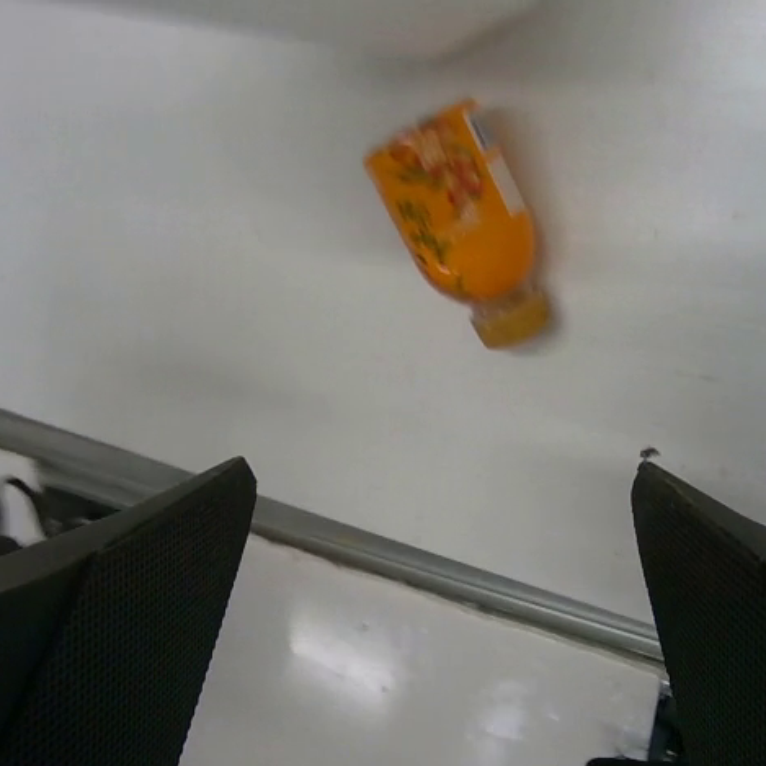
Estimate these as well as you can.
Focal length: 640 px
Question: Does the ray from the fingers go within 0.03 meters of the orange bottle near [446, 188]? Answer yes or no.
Answer: No

Question: how far till the fingertips are even with the orange bottle near [446, 188]
Roughly is fine.
Answer: ~0.18 meters

